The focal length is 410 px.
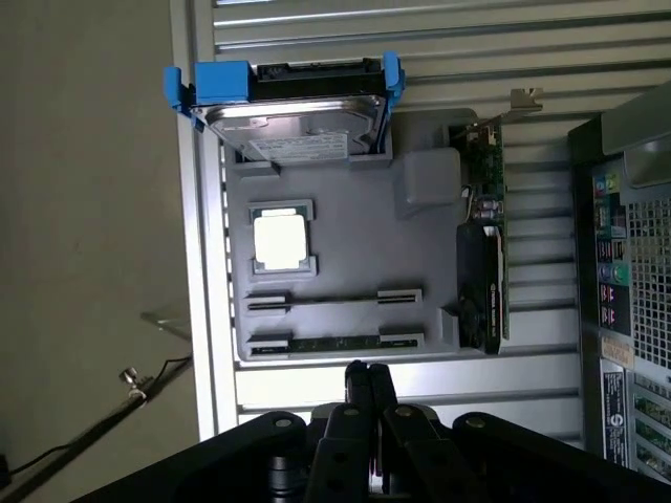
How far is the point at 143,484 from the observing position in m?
0.076

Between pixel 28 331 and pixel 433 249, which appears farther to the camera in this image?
pixel 28 331

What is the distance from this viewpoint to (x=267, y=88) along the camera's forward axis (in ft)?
0.671

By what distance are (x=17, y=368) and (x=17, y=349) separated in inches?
2.33

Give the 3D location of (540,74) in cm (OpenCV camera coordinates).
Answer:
(17.4, -15.4, 34.6)

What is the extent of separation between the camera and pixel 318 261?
35.2 centimetres

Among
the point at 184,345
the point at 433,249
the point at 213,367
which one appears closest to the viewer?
the point at 433,249

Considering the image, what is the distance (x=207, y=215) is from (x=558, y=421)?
1.169 feet

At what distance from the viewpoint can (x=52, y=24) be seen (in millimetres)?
1246

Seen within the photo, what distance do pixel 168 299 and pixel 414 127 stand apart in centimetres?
106.6

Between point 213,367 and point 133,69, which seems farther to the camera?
point 133,69

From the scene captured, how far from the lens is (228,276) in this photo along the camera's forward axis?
0.366m

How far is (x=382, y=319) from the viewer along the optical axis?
349 mm

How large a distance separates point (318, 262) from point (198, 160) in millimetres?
142

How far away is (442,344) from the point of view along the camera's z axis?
0.348m

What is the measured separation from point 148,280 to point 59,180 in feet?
1.362

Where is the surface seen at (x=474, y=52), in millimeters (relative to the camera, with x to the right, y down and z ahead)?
(119, -174, 349)

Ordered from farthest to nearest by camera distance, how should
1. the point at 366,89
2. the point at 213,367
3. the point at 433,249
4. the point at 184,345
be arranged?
the point at 184,345 → the point at 213,367 → the point at 433,249 → the point at 366,89

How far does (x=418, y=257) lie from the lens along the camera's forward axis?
0.348m

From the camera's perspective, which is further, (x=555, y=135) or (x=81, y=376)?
(x=81, y=376)

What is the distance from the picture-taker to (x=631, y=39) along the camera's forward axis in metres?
0.341

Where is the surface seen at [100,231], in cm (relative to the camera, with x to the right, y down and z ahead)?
(-70.9, -7.6, 123.8)

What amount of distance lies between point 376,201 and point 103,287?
3.816ft
